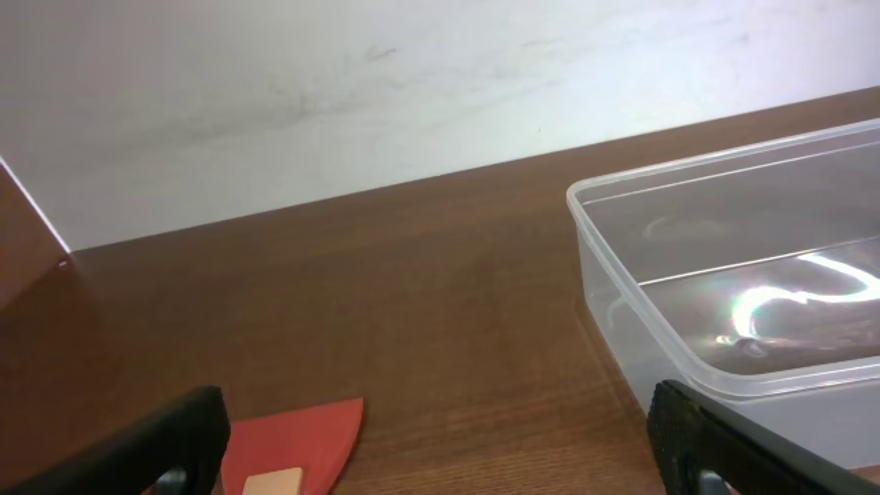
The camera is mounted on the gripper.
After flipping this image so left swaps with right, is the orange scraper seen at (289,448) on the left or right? Right
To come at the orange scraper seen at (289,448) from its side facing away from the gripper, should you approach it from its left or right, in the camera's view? Left
